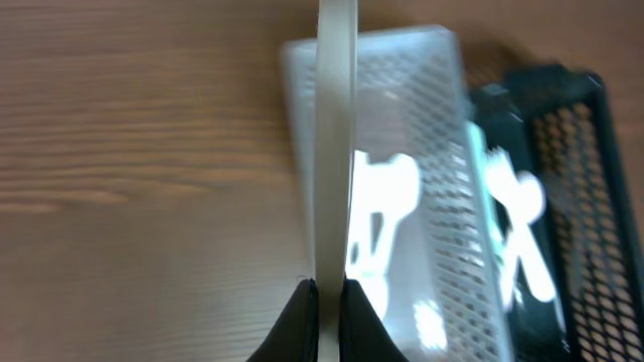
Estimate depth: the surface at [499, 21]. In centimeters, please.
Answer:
Maybe 34.9 cm.
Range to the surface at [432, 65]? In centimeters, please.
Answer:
Its depth is about 26.5 cm.
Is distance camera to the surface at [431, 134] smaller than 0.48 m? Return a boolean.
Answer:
true
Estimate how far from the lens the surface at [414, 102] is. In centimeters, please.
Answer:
Somewhere near 31.2 cm.
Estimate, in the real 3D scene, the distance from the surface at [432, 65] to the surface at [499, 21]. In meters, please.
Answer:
0.153 m or so.
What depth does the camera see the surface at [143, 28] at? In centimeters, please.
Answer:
It's 31.2 cm away.
